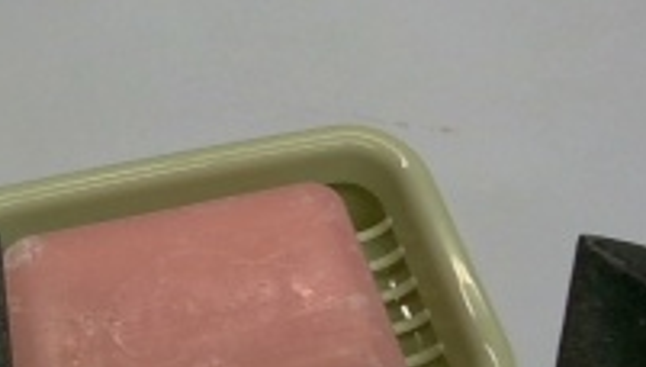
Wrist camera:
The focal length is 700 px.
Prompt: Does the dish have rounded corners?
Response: Yes, the corner in view is rounded.

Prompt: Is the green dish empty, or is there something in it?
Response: It isn't empty; a pink bar is sitting in it.

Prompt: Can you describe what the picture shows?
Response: A pink bar that looks like soap rests in a pale green slatted dish on a light grey surface, with dark gripper parts at the left and right edges.

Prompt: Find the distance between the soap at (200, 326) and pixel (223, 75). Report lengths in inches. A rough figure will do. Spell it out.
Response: Five inches.

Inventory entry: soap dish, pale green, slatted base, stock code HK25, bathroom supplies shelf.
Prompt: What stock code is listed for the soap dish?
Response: HK25

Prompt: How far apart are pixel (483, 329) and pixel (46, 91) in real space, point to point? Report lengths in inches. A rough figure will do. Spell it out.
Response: Six inches.

